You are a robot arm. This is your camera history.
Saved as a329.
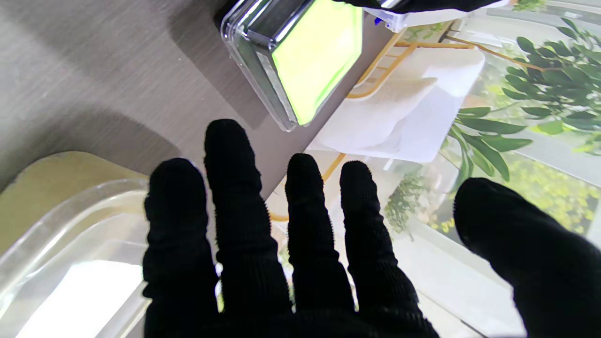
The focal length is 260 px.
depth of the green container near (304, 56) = 22.2 cm
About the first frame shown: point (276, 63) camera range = 19.5 cm
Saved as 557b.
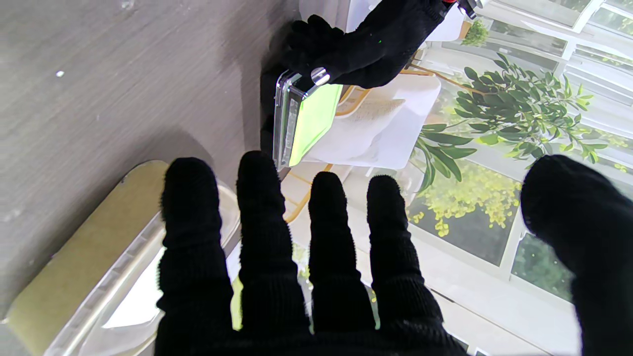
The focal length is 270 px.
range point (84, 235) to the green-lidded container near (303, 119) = 23.9 cm
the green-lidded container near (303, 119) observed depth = 34.1 cm
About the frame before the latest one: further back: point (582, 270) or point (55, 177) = Point (55, 177)
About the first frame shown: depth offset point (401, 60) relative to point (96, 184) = 39.8 cm
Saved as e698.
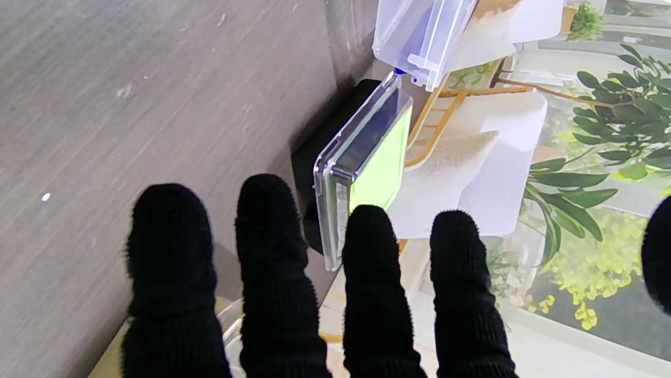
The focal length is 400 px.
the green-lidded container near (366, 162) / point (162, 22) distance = 18.3 cm
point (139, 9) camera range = 17.5 cm
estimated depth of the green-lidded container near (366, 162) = 33.0 cm
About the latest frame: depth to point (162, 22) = 18.7 cm
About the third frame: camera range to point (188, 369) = 7.8 cm
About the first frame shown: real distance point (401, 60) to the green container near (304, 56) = 39.3 cm
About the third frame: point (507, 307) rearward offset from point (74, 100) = 30.6 cm
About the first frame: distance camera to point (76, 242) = 12.9 cm
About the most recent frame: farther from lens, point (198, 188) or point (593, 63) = Point (593, 63)
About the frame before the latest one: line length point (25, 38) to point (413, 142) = 55.3 cm
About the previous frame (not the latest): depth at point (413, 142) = 56.6 cm
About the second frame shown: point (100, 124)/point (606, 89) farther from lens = Point (606, 89)
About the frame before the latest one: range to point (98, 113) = 16.9 cm
